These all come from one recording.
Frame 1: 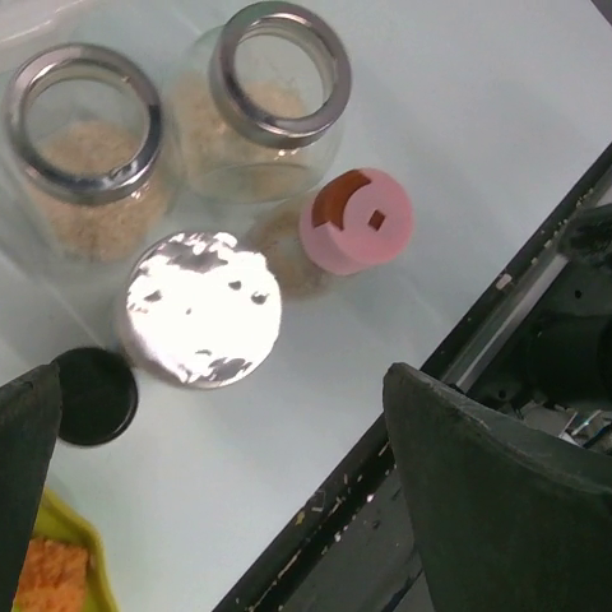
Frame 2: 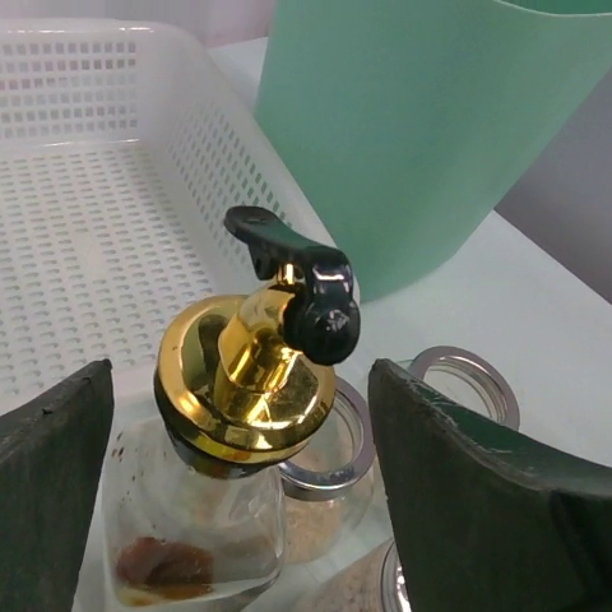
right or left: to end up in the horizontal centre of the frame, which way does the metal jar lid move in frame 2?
left

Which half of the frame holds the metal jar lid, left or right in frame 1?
left

